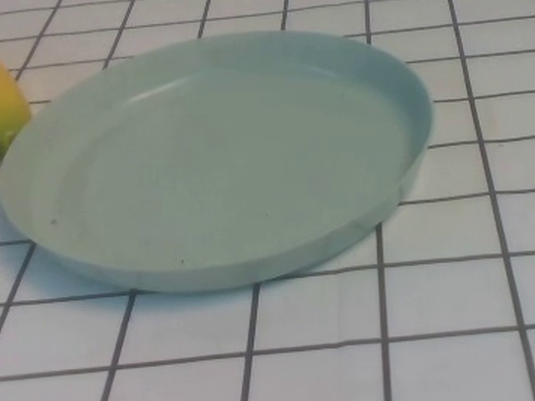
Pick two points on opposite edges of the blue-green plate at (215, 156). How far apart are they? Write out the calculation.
Physical size ≈ 19.5 cm
Opposite edges: (0, 204), (431, 123)
Size in pixels = √((431 − 0)² + (204 − 123)²) = 439 px
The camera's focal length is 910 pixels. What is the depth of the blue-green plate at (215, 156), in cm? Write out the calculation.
Distance = focal length × physical size / size in pixels = 910 × 19.5 / 439 = 40.4 cm
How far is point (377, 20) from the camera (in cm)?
56.3
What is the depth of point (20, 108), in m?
0.458
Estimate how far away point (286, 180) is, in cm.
42.2
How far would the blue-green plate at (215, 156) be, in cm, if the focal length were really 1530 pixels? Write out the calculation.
Distance = focal length × physical size / size in pixels = 1530 × 19.5 / 439 = 68.0 cm
